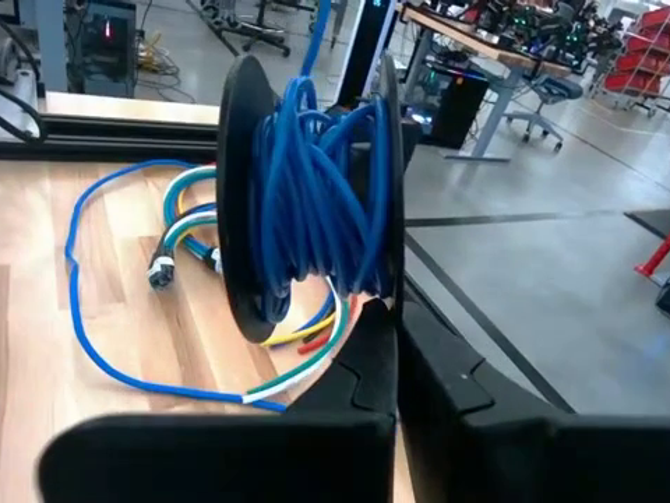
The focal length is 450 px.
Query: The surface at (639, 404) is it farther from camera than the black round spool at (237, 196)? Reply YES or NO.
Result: YES.
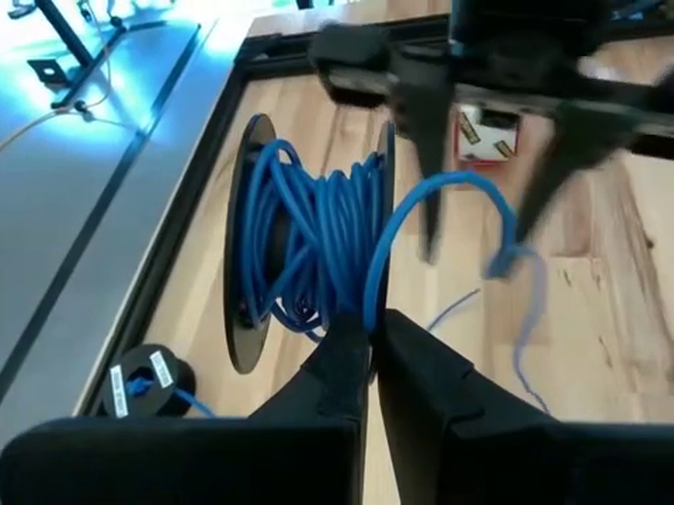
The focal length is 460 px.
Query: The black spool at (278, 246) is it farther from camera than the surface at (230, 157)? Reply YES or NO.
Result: NO.
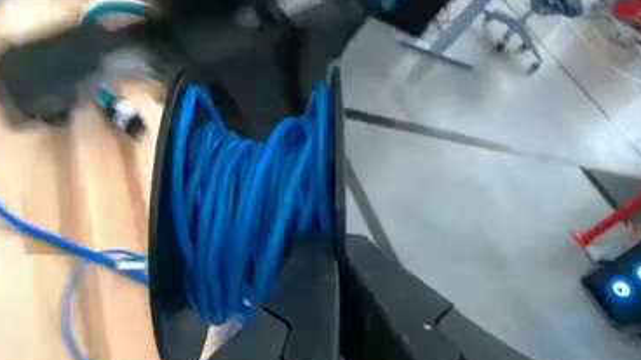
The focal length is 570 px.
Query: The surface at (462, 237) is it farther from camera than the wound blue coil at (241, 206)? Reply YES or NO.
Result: YES.
